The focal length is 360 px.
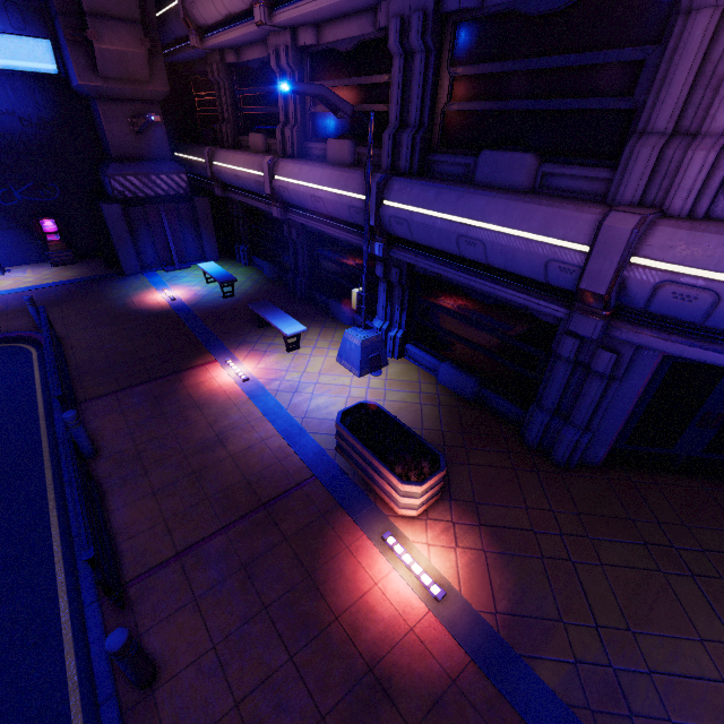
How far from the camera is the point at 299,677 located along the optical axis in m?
4.32

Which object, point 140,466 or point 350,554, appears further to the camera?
point 140,466

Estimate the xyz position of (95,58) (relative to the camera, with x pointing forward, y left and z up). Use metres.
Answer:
(12.11, 8.91, 10.16)

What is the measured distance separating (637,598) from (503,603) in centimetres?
195

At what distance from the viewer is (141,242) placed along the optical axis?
49.7ft

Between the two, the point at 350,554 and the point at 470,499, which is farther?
the point at 470,499

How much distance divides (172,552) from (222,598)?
115 centimetres

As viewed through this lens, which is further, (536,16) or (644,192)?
(536,16)

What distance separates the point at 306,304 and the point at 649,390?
1032cm

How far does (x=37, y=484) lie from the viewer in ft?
21.9

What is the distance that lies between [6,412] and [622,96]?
521 inches

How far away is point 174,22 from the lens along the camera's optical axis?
12.9 metres

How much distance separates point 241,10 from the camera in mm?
10125

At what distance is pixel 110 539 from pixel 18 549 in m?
1.47

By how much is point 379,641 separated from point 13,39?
2081 cm

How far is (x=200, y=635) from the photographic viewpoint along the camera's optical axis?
4.64 m

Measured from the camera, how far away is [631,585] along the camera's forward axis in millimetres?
5336

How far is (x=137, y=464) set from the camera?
6914 mm

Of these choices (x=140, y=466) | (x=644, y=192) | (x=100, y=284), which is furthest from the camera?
(x=100, y=284)

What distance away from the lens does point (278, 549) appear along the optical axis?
562 centimetres

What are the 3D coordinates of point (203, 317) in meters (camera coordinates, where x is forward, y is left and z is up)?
(12.22, 5.36, 1.51)

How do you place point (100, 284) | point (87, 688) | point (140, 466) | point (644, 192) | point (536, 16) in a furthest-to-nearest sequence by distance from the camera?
point (100, 284), point (140, 466), point (536, 16), point (644, 192), point (87, 688)

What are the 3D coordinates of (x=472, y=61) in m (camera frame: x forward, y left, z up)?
(6.64, -2.02, 5.51)
